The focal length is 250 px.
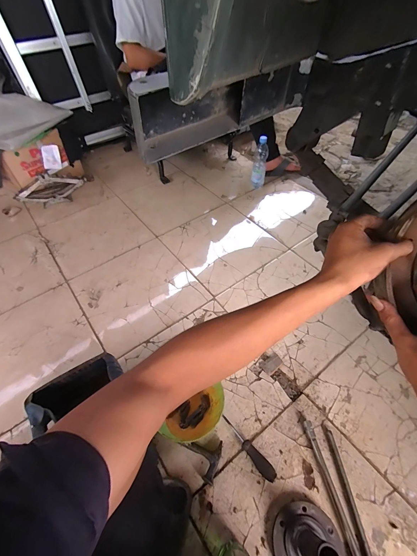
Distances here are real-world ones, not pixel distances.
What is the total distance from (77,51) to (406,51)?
155.2cm

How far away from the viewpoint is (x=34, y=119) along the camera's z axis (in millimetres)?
1036

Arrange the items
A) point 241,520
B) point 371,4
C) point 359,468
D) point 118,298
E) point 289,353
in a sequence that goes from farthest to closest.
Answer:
point 118,298 → point 289,353 → point 359,468 → point 241,520 → point 371,4

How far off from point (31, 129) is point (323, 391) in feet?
4.66

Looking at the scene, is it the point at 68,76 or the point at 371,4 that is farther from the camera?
the point at 68,76

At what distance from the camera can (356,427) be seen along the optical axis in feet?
2.14

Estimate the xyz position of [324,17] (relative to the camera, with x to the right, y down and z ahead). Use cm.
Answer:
(21.8, -48.9, 49.5)

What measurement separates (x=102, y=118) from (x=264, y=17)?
134.0cm

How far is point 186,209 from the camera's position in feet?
3.94

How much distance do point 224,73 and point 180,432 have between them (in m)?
0.76

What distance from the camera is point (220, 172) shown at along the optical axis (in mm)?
1423

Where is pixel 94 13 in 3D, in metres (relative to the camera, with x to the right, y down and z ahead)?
(-0.547, -1.265, 1.233)

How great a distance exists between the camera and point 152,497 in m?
0.24

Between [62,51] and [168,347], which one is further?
[62,51]

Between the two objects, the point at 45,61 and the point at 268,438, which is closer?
the point at 268,438

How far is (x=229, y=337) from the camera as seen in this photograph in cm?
29.5

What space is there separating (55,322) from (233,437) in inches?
25.64

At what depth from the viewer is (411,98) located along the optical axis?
47.1cm

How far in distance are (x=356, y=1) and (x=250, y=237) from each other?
2.321 ft

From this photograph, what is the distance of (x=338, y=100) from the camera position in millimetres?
544

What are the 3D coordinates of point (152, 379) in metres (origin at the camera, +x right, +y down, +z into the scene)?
(-0.060, 0.110, 0.271)

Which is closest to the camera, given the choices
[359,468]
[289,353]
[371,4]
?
[371,4]

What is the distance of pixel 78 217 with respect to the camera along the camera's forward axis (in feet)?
3.89
